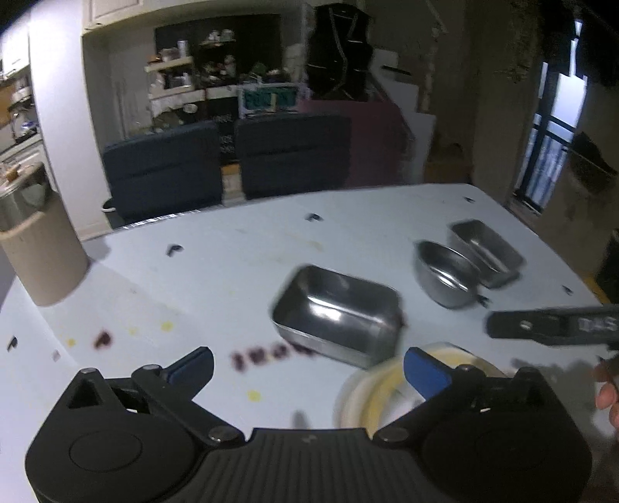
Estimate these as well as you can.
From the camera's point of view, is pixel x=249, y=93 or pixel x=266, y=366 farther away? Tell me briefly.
Comparing pixel x=266, y=366 with pixel x=249, y=93, the object at greater depth is pixel x=249, y=93.
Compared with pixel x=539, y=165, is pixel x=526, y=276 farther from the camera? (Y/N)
N.
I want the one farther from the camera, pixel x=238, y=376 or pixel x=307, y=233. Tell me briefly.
Comparing pixel x=307, y=233 and pixel x=238, y=376, the more distant object is pixel x=307, y=233.
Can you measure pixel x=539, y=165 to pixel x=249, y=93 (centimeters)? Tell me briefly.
Taking depth into account, pixel x=539, y=165 and pixel x=249, y=93 are 264 cm apart.
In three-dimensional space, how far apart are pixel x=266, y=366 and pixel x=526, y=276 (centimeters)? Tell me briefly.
The actual distance between pixel x=266, y=366 and pixel x=526, y=276 is close to 51 cm.
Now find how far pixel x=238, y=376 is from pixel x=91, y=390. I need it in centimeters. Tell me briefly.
In the real scene, pixel x=91, y=390 and pixel x=238, y=376 are separated by 24 cm, point to point.
